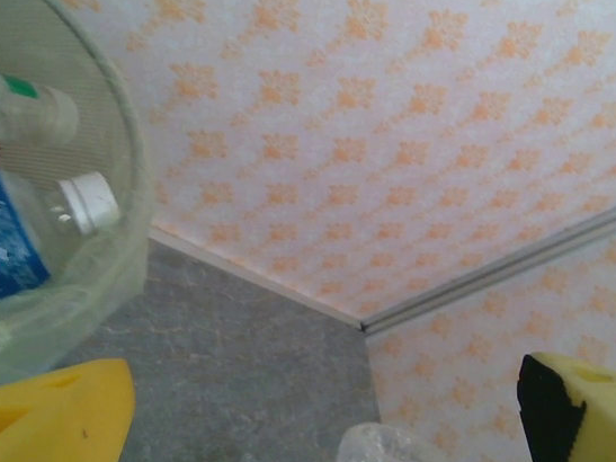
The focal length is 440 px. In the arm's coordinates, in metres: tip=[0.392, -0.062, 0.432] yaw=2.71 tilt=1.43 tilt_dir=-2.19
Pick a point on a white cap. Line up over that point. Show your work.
White cap: pixel (98, 201)
Going straight down, the gripper lands: left of the image
Offset right in the image ≈ -0.028 m, ignoring height (the point only appears right of the landing spot because of the viewpoint)
Offset up in the image ≈ 0.131 m
Image right, in the arm's axes = (cos(yaw), sin(yaw)) = (cos(2.71), sin(2.71)) = (-0.908, 0.418)
Image up, in the arm's axes = (-sin(yaw), cos(yaw)) = (-0.418, -0.908)
Move = offset right · image right + offset up · image up = -0.028 · (-0.908, 0.418) + 0.131 · (-0.418, -0.908) = (-0.029, -0.131) m
Goal = tip + move = (0.392, -0.062) + (-0.029, -0.131) = (0.363, -0.193) m
Length of the move = √((-0.029)² + (-0.131)²) = 0.134 m
Lined up to begin with (within 0.02 m)? 0.134 ≥ 0.02, so no
